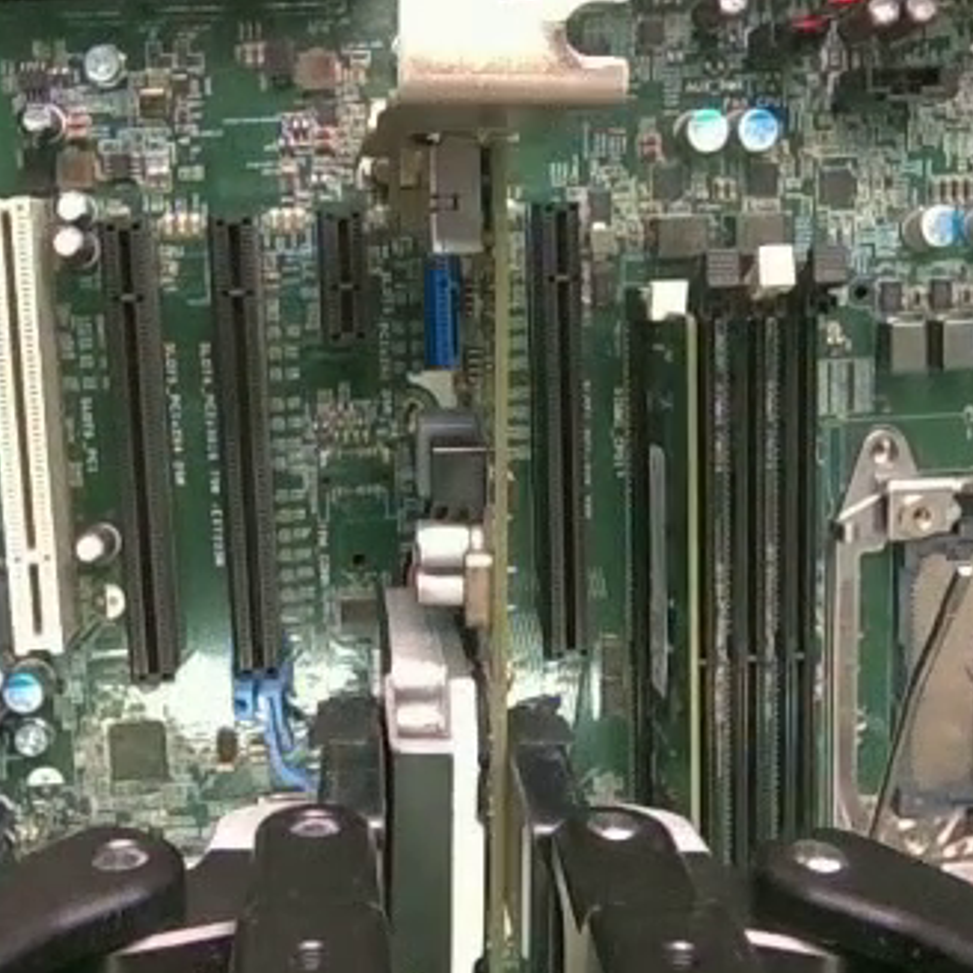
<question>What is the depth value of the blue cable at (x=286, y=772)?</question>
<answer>About 8.8in.</answer>
